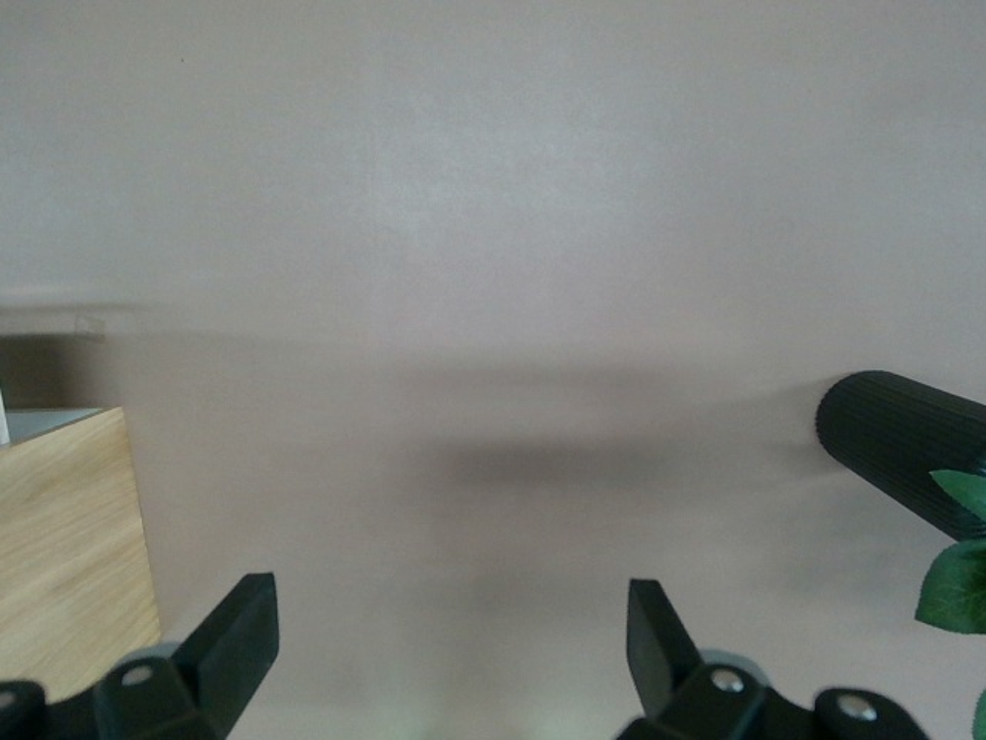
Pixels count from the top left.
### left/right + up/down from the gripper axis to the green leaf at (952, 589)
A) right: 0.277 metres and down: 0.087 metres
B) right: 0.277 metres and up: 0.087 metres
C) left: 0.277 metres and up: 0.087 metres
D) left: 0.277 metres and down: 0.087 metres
A

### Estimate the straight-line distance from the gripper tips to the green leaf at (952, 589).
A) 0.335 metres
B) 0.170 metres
A

